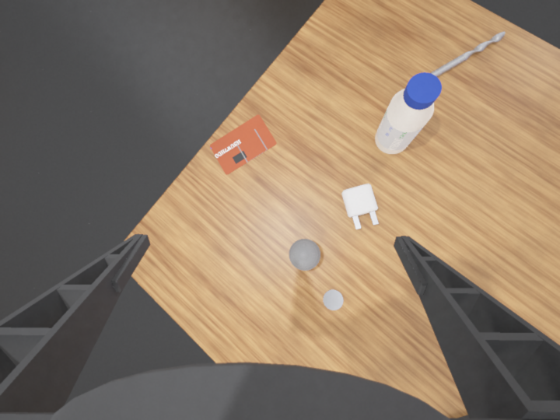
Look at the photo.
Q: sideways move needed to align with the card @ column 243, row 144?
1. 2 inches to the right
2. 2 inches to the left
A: 2. 2 inches to the left
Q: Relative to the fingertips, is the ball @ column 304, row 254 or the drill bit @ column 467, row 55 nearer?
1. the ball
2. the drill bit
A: 1. the ball
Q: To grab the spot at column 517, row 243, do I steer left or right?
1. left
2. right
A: 2. right
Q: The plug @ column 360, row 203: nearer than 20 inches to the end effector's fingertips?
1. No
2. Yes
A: 2. Yes
